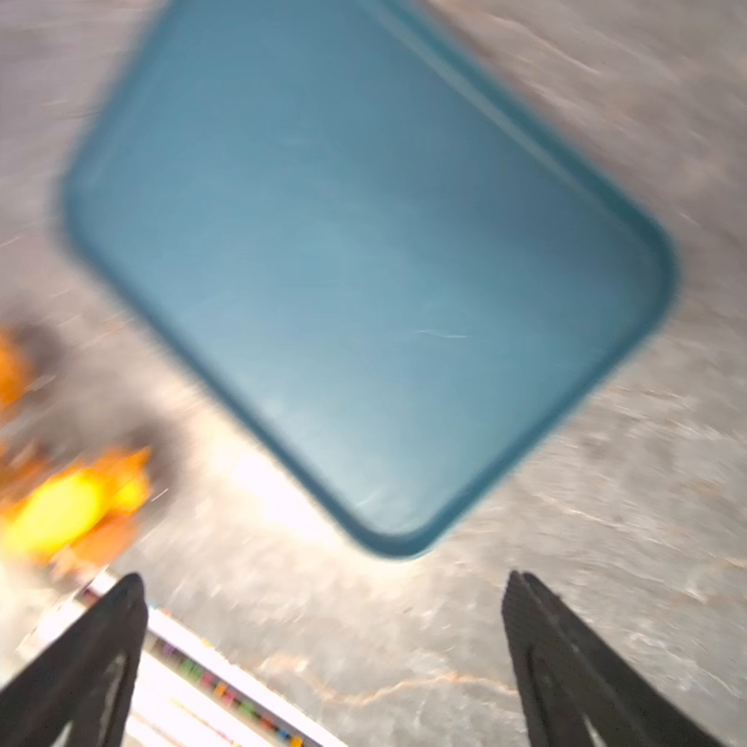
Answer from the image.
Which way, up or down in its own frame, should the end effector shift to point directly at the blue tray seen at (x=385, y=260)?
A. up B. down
A. up
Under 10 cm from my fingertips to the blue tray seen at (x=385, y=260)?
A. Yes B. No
B. No
